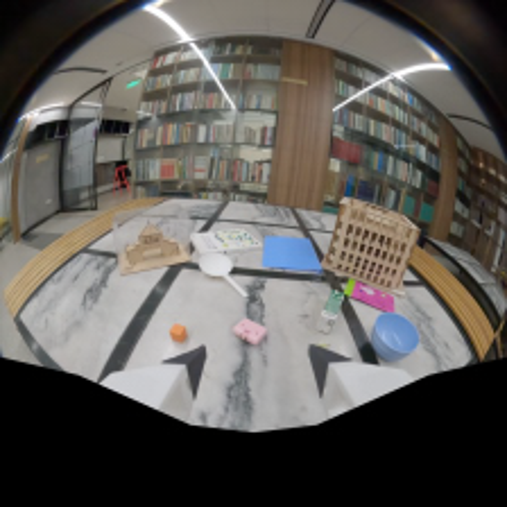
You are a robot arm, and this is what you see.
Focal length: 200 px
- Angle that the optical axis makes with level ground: 26 degrees
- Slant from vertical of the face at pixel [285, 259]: 89 degrees
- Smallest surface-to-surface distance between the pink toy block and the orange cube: 4.2 in
